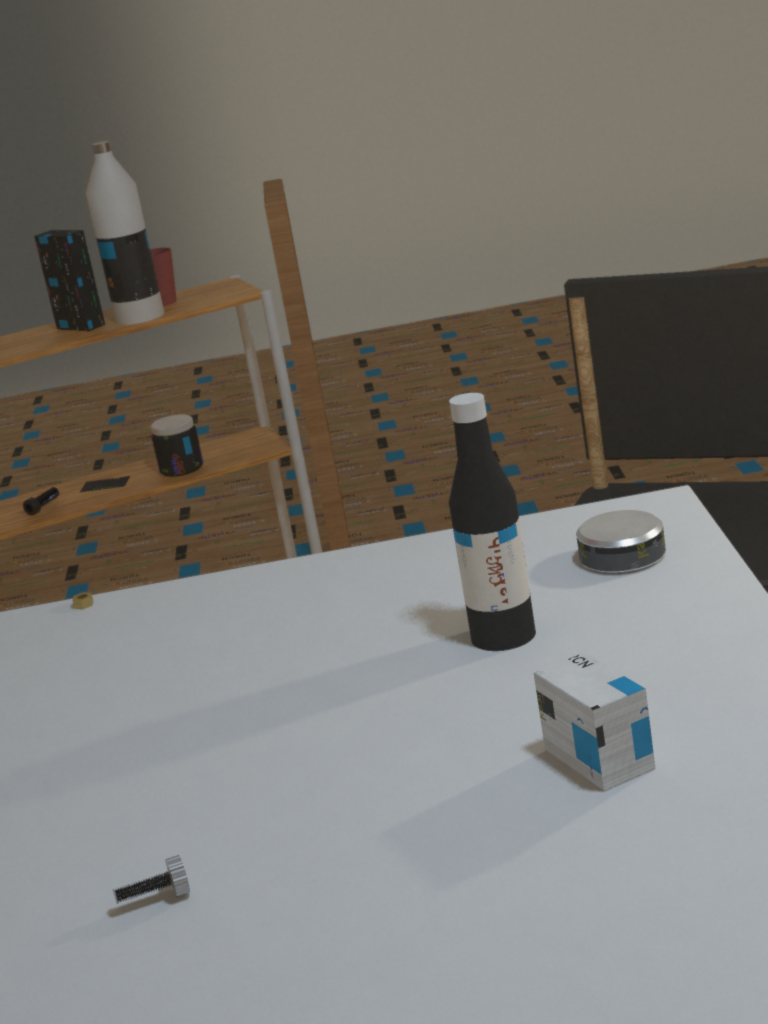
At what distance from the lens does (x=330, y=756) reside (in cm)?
139.5

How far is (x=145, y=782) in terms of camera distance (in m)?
1.406

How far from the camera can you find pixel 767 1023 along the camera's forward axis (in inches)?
39.64

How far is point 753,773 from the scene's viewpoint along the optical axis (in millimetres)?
1264

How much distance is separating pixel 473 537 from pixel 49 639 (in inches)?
19.27

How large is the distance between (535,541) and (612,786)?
1.633ft

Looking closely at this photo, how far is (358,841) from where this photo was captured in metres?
1.267

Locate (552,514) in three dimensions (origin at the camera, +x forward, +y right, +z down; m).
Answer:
(1.802, 0.180, 0.003)

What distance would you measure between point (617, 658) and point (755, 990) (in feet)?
1.531

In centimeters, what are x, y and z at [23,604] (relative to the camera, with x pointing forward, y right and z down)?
(426.9, -91.1, 23.4)

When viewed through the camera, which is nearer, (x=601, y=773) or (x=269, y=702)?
(x=601, y=773)

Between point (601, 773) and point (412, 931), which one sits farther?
point (601, 773)

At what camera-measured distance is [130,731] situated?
1496 millimetres

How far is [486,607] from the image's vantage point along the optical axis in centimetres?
150.8

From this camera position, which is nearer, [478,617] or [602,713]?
[602,713]

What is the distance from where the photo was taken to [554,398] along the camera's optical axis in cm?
509.1

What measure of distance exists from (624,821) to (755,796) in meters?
0.098
